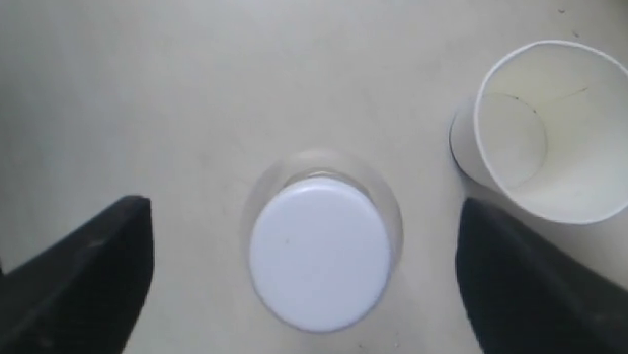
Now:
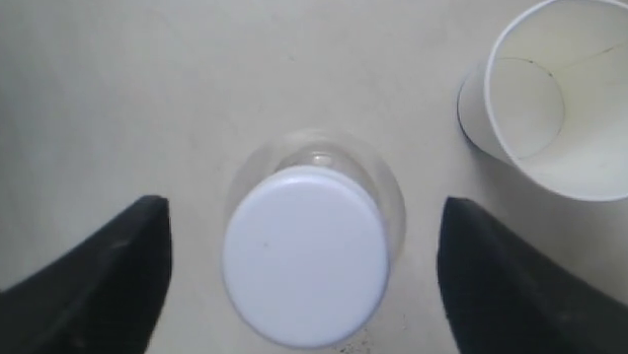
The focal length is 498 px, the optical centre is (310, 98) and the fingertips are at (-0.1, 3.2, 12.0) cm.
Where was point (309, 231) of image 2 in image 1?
[322, 232]
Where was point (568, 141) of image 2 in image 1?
[551, 173]
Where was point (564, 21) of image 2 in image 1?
[546, 63]
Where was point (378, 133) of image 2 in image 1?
[376, 159]
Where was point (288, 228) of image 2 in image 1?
[304, 229]
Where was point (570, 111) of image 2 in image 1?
[552, 145]
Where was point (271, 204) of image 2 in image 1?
[291, 208]
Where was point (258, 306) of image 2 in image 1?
[279, 295]
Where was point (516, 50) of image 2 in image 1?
[503, 86]
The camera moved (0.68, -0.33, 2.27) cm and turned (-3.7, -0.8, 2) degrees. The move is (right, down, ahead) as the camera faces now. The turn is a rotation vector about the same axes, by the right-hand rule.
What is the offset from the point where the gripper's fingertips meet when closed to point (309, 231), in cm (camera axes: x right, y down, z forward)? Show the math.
Same point in image 1: (322, 232)
Lens distortion: small
With the camera's turn undone = (322, 232) rotated by (3.7, 0.8, -2) degrees = (333, 198)
Parallax in y = 198 - 231 = -33 px
Pixels from centre = 198 - 98 = 100 px
Depth = (focal length * move down - pixels from centre * move ahead) / parallax = (498 * (-0.33) - 100 * 2.27) / (-33) = (-164.34 - 227) / (-33) = -391.34 / (-33) = 11.9 cm
Right of the camera = (x - centre x) * depth / focal length = (309 - 310) * 11.9 / 498 = 0.0 cm
Down from the camera = (y - centre y) * depth / focal length = (231 - 98) * 11.9 / 498 = 3.2 cm
Offset = (right, down, depth) - fingertips = (0.0, 3.2, 11.9) - (-0.1, 3.2, 12.0) = (0.1, 0.0, -0.1) cm
Between the fingers? yes
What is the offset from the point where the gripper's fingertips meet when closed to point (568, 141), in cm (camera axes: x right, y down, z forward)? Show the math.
Same point in image 1: (551, 173)
Lens distortion: small
With the camera's turn undone = (551, 173) rotated by (3.7, 0.8, -2) degrees = (560, 132)
Parallax in y = 132 - 141 = -9 px, too small to triangulate
Estimated depth ~ 24.8 cm
Right of the camera ~ 12.7 cm
Down from the camera ~ 2.1 cm
Offset = (right, down, depth) - fingertips = (12.7, 2.1, 24.8) - (-0.1, 3.2, 12.0) = (12.8, -1.1, 12.8) cm
Between the fingers? no
